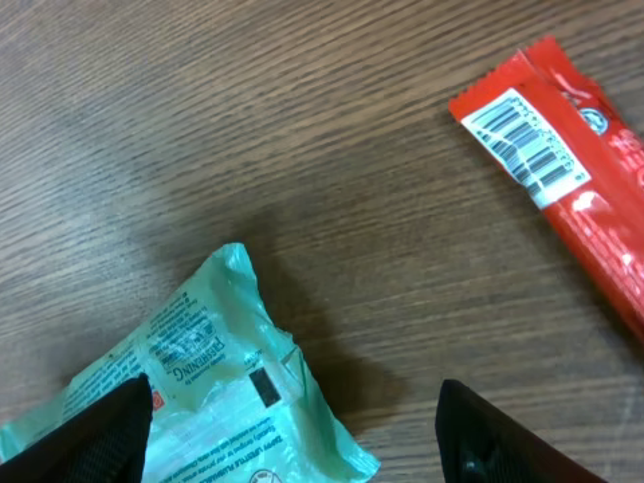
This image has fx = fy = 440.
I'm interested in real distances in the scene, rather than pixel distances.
A straight line from the point at 620,106 to the point at 411,380 would be 9.7 cm long.
In the real scene, the point at 158,69 and the point at 450,23 are separated by 10.6 cm, point to point.
Of the point at 52,259 and the point at 411,380, the one farther from the camera is the point at 52,259.
